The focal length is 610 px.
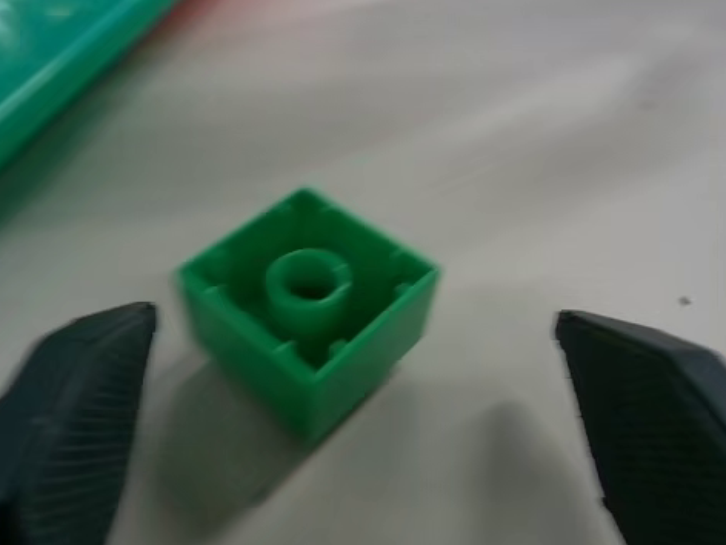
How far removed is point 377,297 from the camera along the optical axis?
4.14 inches

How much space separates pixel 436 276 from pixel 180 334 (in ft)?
0.168

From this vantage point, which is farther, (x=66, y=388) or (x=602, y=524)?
(x=602, y=524)

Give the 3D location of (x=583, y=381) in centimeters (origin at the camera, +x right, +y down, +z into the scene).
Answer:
(3.4, 1.7, 9.7)

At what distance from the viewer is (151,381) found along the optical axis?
0.108 m

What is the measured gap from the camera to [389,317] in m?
0.091

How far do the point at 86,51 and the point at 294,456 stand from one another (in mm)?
102

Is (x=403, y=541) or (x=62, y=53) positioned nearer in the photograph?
(x=403, y=541)

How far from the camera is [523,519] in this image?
9.5cm

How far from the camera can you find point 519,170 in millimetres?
156

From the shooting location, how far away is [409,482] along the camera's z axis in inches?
3.90

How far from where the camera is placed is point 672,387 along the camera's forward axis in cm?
7.4

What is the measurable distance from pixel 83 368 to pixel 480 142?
0.401 ft

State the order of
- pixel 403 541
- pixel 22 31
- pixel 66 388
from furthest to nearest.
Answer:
pixel 22 31 → pixel 403 541 → pixel 66 388

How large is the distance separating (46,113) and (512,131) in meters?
0.116

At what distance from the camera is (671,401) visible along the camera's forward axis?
0.241 ft

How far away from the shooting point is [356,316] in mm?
110

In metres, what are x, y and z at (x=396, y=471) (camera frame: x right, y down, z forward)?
(0.005, 0.033, 0.100)

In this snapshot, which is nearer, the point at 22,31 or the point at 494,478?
the point at 494,478

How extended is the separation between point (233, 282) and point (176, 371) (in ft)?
0.070

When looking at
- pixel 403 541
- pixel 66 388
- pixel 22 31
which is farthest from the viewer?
pixel 22 31

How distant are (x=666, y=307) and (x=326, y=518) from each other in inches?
3.16

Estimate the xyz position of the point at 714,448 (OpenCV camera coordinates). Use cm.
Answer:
(3.7, 1.9, 6.6)
